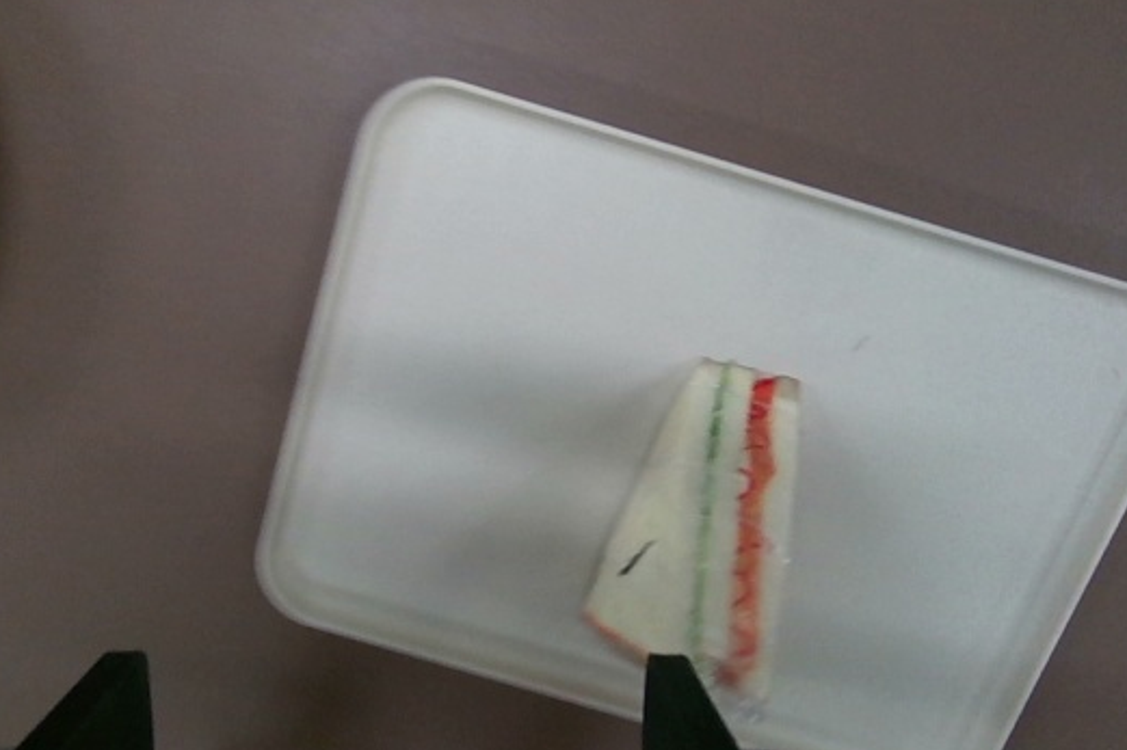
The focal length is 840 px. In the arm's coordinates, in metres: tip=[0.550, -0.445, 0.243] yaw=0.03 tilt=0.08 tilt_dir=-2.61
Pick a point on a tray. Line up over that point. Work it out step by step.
Tray: at (483, 366)
Going straight down, the gripper lands at: (472, 404)
Error right in the picture ≈ 0.006 m
Error up in the picture ≈ 0.018 m
Picture right, in the arm's axes = (cos(yaw), sin(yaw)) = (cos(0.03), sin(0.03)) = (1.000, 0.030)
Picture up, in the arm's axes = (-sin(yaw), cos(yaw)) = (-0.030, 1.000)
Move = error right × picture right + error up × picture up = 0.006 × (1.000, 0.030) + 0.018 × (-0.030, 1.000) = (0.005, 0.018) m
Target = tip + move = (0.550, -0.445) + (0.005, 0.018) = (0.555, -0.427) m
Length of the move = √(0.005² + 0.018²) = 0.019 m
Lined up to begin with (within 0.02 m)? 0.019 < 0.02, so yes
